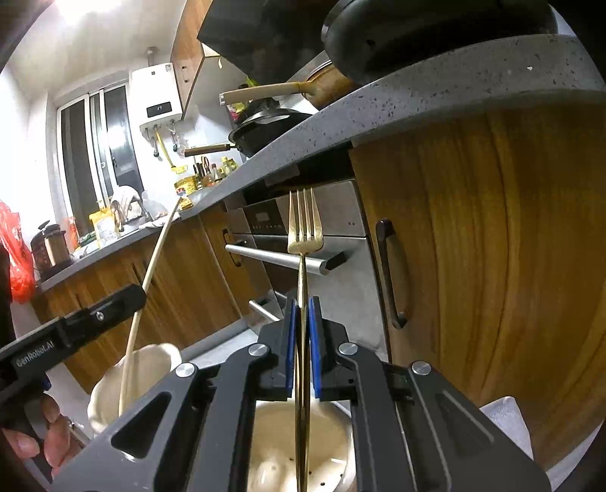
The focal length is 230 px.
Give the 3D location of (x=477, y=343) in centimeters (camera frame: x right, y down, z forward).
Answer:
(20.5, 11.1, 19.6)

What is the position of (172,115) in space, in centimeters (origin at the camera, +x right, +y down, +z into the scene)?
(-93.3, -96.8, 132.0)

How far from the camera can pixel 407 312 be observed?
0.907ft

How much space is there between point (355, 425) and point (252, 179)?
42.2 cm

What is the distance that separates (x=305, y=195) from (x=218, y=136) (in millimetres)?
1568

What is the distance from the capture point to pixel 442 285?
0.219 m

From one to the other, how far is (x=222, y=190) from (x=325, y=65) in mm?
401

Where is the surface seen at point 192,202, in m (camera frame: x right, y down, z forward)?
(-0.646, -0.276, 1.282)

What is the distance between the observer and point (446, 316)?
225 millimetres

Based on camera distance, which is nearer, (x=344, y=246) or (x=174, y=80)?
(x=344, y=246)

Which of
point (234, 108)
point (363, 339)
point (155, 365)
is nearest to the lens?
point (155, 365)

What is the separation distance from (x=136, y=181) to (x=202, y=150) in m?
1.146

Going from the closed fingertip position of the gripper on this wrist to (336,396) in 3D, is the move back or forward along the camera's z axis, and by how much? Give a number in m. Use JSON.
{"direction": "back", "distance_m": 0.064}

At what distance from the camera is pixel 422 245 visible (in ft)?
0.735

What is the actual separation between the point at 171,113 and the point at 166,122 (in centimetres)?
10.1

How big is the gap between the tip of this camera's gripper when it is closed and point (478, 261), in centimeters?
17.5

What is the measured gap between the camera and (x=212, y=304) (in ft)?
3.978

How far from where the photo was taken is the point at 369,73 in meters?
0.174

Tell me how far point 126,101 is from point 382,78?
2.244 metres

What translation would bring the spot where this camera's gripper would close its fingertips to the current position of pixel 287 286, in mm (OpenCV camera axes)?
(-31, 55, 425)

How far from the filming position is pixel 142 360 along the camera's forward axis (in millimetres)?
124

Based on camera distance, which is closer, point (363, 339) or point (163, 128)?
point (363, 339)

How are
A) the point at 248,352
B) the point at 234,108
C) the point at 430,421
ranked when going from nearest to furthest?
1. the point at 430,421
2. the point at 248,352
3. the point at 234,108

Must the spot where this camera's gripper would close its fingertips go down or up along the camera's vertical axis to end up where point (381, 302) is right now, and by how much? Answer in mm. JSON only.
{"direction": "down", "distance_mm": 41}

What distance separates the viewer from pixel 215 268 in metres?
1.214

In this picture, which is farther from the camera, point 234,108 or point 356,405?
point 234,108

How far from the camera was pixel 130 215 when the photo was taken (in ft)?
4.074
